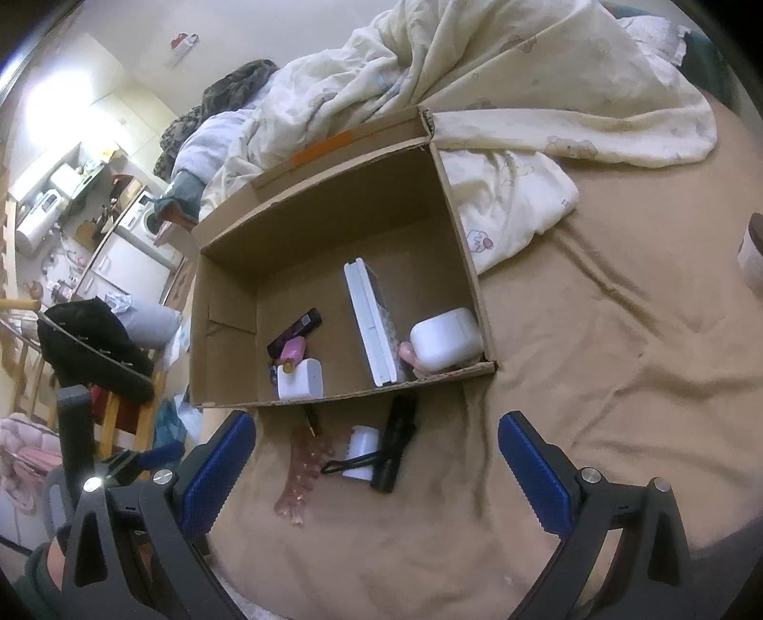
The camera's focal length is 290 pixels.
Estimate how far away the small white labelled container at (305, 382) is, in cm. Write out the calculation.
Actual size ~ 3.6 cm
Edge pixels: (299, 363), (301, 398)
Apparent size = sqrt((301 - 299)**2 + (398 - 363)**2) = 35 px
Distance = focal length * actual size / apparent size = 290 * 3.6 / 35 = 29.8 cm
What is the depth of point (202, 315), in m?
0.287
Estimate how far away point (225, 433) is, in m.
0.085
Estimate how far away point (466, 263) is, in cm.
17.5
